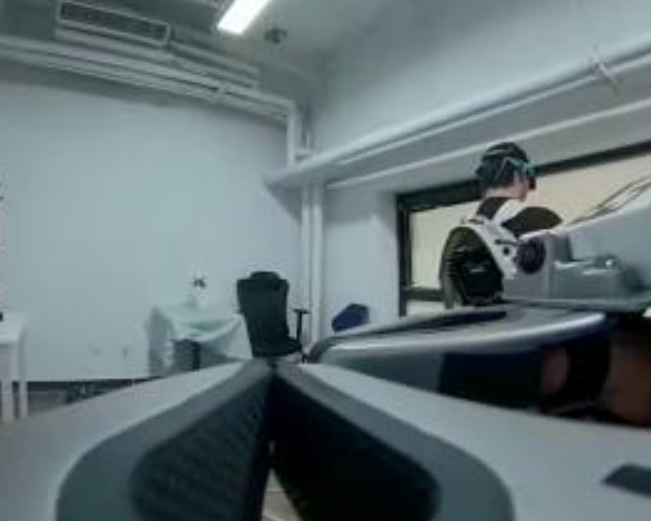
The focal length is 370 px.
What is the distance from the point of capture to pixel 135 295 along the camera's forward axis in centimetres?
311.6

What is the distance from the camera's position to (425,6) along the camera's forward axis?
255.5 centimetres

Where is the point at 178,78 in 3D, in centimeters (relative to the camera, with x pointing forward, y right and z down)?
(282.5, -126.7, -156.4)

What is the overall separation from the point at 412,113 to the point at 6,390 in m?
3.149

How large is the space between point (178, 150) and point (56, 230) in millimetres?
1342

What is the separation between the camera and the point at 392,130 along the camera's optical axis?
8.410 ft

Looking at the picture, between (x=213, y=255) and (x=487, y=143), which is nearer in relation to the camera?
(x=487, y=143)

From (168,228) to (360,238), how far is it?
5.871 ft

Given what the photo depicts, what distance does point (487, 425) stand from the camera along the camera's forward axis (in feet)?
0.259

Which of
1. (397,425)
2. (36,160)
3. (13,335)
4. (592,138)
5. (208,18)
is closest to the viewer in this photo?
(397,425)

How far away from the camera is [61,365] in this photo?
2.736m

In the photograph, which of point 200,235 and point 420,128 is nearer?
point 420,128

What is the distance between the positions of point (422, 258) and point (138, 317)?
2.607m

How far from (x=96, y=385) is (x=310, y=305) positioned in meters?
2.125

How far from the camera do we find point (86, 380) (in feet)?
9.414

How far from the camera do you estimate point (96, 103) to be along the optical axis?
274.7cm

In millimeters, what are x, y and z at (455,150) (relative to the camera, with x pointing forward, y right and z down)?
(2587, 946, -755)

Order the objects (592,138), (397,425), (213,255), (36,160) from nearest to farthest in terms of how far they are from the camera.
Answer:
(397,425)
(592,138)
(36,160)
(213,255)

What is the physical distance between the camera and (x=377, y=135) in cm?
267.2

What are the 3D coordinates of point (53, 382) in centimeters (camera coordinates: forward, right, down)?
(268.5, -221.1, 113.7)

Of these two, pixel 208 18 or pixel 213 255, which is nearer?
pixel 208 18

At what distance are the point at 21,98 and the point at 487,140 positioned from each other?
3.709 metres

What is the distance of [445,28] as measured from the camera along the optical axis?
2.464 metres
